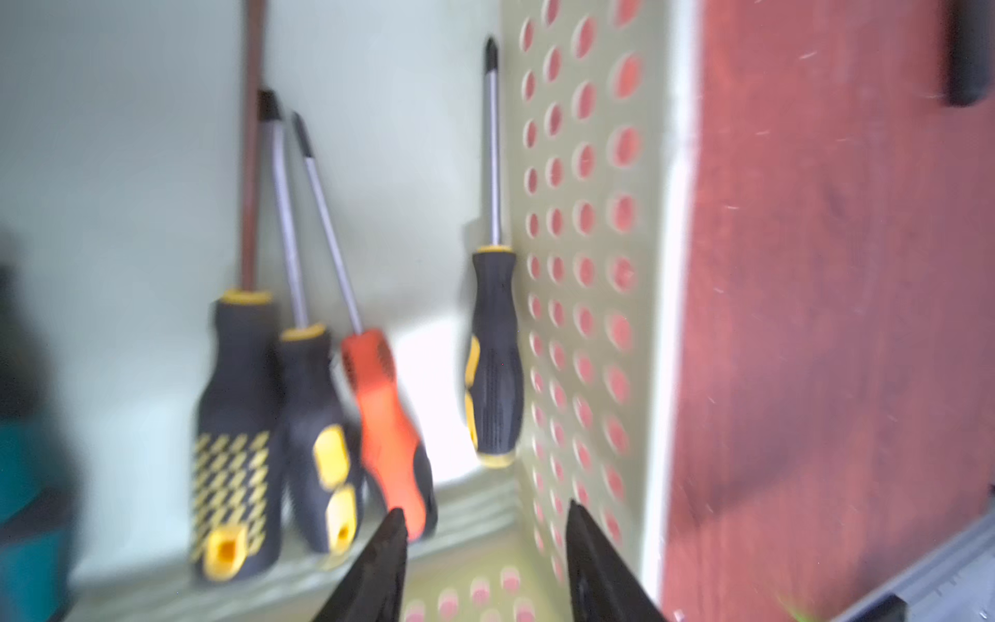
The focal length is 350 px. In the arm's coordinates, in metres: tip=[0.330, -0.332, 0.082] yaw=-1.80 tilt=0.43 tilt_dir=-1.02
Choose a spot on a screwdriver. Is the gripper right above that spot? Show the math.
Screwdriver: pixel (495, 396)
Going straight down, the gripper lands at: (440, 412)
Offset right in the picture ≈ 0.018 m
Offset up in the picture ≈ 0.014 m
Picture right, in the arm's axes = (cos(yaw), sin(yaw)) = (cos(-1.80), sin(-1.80)) = (-0.227, -0.974)
Picture up, in the arm's axes = (-sin(yaw), cos(yaw)) = (0.974, -0.227)
Move = offset right × picture right + offset up × picture up = 0.018 × (-0.227, -0.974) + 0.014 × (0.974, -0.227) = (0.010, -0.021) m
Goal = tip + move = (0.330, -0.332) + (0.010, -0.021) = (0.340, -0.353) m
Distance to move = √(0.010² + (-0.021)²) = 0.023 m
Lined up (within 0.02 m)? 0.023 ≥ 0.02, so no
